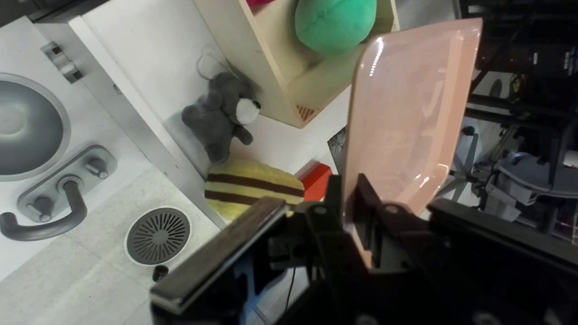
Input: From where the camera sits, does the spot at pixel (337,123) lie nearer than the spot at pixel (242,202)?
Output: Nope
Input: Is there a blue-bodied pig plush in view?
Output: Nope
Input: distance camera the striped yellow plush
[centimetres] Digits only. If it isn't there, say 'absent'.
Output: 25.6
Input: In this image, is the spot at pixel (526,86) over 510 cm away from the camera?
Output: Nope
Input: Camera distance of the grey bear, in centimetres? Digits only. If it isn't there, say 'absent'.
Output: 24.3
